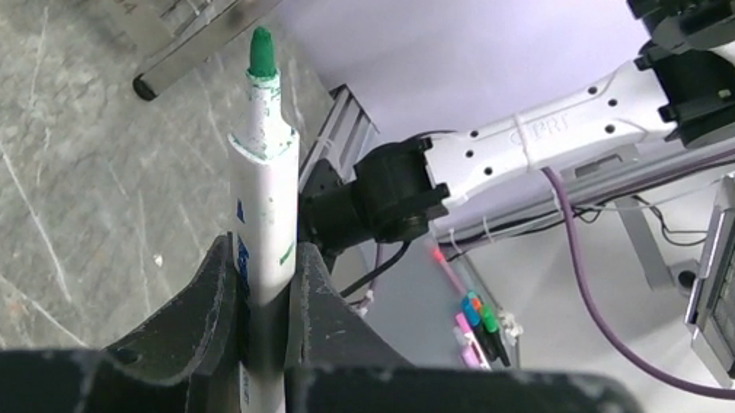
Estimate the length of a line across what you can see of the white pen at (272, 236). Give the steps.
Physical span ≈ 1.2 cm
Opposite edges: (233, 236), (296, 236)
Span in the image = 296 − 233 = 63 px
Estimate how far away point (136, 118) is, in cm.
46.0
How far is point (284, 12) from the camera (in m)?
0.792
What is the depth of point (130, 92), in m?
0.466
